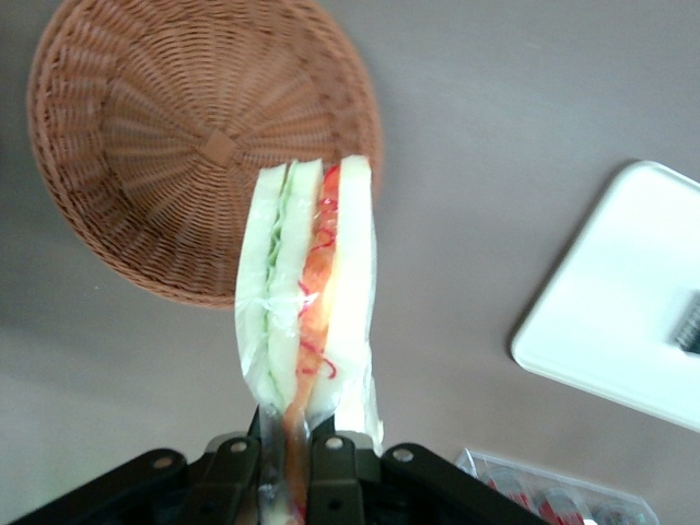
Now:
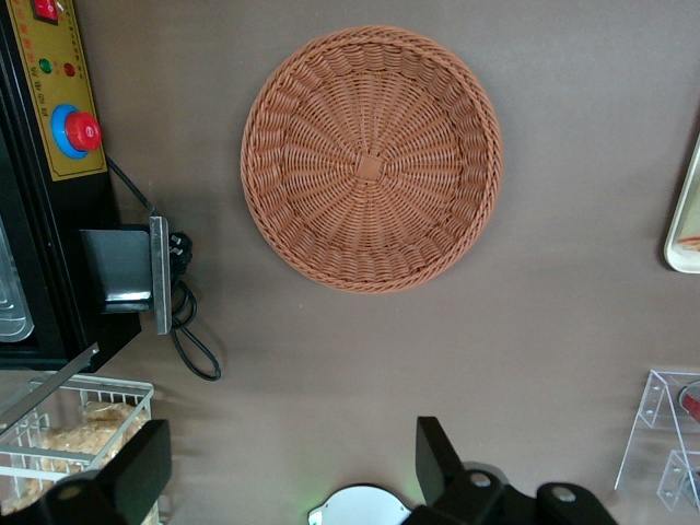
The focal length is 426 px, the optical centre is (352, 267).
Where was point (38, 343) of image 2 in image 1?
out of view
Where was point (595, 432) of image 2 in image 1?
hidden
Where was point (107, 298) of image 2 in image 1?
out of view
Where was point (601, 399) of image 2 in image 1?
hidden
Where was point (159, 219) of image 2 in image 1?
out of view
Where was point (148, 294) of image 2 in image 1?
out of view
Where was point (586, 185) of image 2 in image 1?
[460, 251]
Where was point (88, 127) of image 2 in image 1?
out of view
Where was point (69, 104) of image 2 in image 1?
out of view
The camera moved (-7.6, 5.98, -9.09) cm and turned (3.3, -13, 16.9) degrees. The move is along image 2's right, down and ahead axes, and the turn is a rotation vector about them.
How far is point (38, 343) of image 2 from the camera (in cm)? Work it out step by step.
Match in image 1: out of view, so can't triangulate
Estimated depth ≈ 46.4 cm
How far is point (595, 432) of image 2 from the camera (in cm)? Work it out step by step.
Match in image 1: hidden, so can't triangulate
Estimated depth ≈ 63.8 cm
